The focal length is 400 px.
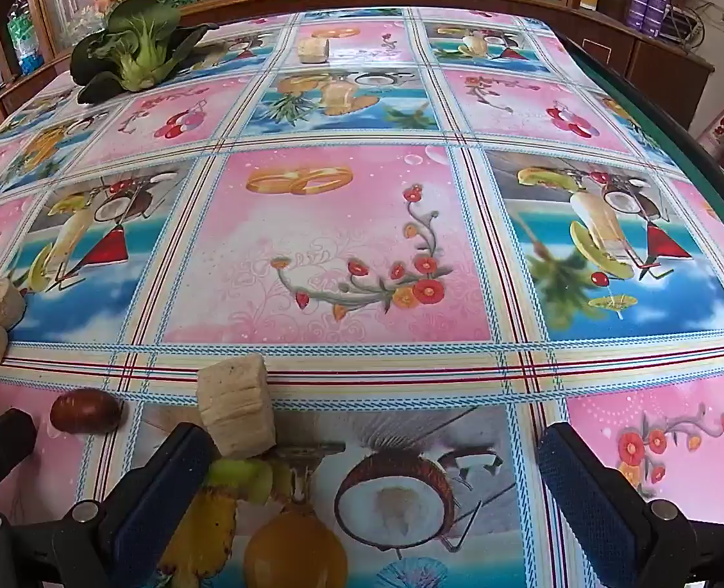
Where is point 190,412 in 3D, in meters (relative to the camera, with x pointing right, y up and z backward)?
(-0.057, -0.038, -0.118)

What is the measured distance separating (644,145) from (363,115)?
0.220m

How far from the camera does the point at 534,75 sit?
1.018 feet

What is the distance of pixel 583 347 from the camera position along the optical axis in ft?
0.421

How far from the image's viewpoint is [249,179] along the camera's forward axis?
19.6cm

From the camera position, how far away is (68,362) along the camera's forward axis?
12.9 cm

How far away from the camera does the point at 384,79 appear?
0.285 metres

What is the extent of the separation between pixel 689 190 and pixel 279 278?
0.904 ft

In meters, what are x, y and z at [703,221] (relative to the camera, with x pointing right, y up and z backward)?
(0.219, 0.050, -0.180)

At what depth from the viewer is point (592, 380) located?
0.392 ft

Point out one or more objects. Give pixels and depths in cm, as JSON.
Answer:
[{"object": "lone date", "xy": [86, 411], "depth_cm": 10.4}, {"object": "beige layered block", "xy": [236, 414], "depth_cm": 9.4}]

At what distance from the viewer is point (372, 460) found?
10.7 centimetres

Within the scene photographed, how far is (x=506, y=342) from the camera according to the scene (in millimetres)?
132

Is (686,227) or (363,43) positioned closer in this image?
(686,227)

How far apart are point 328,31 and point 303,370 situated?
0.409 meters

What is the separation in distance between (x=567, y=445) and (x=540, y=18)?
1360mm

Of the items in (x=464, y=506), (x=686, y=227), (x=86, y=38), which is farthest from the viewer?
(x=86, y=38)

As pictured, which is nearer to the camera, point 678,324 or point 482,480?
point 482,480
